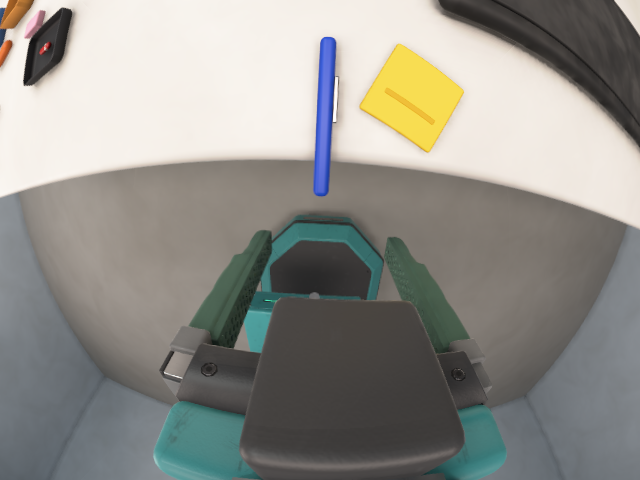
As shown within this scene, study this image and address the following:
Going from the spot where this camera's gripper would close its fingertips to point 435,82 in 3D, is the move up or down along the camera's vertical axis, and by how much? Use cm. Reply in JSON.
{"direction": "up", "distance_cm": 10.4}

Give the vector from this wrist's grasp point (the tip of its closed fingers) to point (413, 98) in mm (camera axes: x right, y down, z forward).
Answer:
(52, -92, -43)

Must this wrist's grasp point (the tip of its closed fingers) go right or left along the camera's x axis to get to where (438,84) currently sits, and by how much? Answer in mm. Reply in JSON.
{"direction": "right", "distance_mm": 70}

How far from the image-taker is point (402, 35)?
0.359 feet

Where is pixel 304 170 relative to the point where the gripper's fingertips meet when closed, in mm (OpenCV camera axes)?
(-63, -255, 681)

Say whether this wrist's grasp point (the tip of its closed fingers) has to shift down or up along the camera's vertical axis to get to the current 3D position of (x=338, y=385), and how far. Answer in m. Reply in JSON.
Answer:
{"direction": "down", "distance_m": 0.018}

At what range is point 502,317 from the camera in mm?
1167

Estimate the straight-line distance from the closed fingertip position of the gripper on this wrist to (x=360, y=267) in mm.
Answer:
681

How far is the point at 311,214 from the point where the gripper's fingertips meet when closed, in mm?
760

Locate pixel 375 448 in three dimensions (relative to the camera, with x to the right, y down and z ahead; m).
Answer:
(0.007, 0.026, 0.021)

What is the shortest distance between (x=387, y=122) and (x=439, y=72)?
5.3 cm

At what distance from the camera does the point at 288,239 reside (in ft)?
2.651

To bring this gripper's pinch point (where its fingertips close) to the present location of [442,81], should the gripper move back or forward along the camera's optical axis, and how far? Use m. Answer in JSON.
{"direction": "back", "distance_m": 0.050}

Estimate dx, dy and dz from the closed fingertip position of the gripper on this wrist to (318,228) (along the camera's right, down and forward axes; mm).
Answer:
(-11, -41, 631)

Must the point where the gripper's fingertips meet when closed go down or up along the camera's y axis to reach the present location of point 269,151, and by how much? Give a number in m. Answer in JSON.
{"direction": "up", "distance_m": 0.060}

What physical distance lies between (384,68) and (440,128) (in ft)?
0.172

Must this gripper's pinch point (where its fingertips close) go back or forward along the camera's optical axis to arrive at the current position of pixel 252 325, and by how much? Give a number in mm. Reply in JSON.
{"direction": "forward", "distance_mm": 363}

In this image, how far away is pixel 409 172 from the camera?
33.08 inches

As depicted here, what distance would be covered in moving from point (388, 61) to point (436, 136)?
0.057m

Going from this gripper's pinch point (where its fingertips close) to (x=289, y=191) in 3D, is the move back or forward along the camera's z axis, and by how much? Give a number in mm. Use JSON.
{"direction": "forward", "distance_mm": 716}
